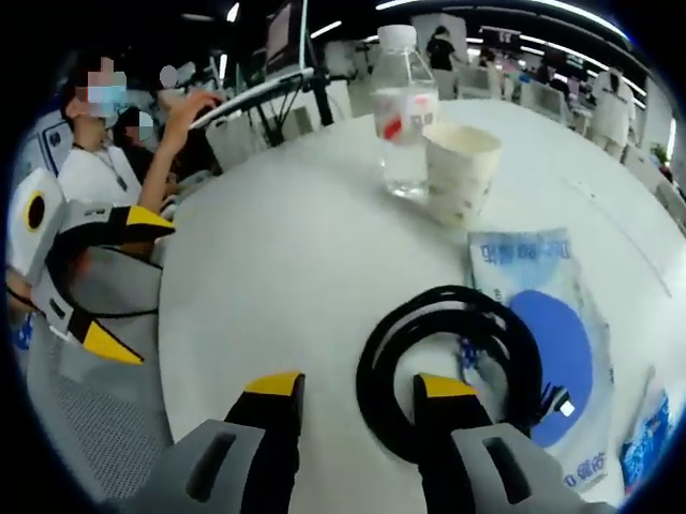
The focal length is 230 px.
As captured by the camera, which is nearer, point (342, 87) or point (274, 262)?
point (274, 262)

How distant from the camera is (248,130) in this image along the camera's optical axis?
1.21m

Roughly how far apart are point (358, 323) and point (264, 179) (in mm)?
289

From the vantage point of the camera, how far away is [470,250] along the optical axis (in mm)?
156

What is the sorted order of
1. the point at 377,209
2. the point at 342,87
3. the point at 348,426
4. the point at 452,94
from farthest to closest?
the point at 452,94 → the point at 342,87 → the point at 377,209 → the point at 348,426

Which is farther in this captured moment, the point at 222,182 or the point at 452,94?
the point at 452,94

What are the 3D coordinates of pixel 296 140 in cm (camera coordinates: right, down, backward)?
(-12.4, -27.3, -42.5)

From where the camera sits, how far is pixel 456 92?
81.83 inches

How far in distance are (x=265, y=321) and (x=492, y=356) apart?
0.16 m

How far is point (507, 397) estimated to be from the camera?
0.310 ft

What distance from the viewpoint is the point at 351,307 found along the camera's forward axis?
15.9 centimetres

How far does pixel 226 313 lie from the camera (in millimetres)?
174

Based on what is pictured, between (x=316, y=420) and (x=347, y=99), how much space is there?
6.529ft

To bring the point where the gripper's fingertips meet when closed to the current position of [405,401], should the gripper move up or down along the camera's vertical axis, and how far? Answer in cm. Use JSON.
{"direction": "down", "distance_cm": 2.3}

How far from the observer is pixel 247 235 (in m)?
0.24

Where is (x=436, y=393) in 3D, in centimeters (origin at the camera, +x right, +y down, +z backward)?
(3.3, 5.1, -7.6)

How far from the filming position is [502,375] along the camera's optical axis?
0.10 meters

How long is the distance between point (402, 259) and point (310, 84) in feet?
1.77

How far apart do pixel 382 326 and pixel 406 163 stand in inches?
5.82

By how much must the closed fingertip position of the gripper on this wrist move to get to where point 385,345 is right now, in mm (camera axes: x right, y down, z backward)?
(7, -9, 0)

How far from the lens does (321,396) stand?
123 millimetres

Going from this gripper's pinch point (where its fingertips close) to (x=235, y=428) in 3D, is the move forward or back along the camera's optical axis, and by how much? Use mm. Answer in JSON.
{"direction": "back", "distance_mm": 78}

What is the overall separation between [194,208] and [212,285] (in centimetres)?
23.5

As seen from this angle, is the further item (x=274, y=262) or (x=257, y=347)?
(x=274, y=262)

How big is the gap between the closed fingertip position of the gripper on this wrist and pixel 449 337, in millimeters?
52

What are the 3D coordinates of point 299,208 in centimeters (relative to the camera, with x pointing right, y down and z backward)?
(-6.2, -6.7, -24.9)

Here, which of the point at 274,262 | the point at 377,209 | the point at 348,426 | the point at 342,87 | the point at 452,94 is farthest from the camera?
the point at 452,94
